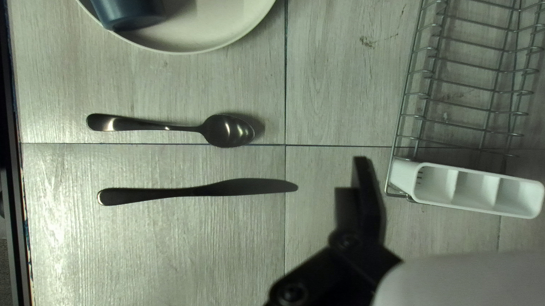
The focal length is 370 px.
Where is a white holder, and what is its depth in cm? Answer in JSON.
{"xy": [444, 186], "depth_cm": 41.2}
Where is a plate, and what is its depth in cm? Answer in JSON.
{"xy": [216, 13], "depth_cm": 43.6}
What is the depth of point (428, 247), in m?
0.518
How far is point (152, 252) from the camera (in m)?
0.466
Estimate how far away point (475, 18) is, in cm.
48.0
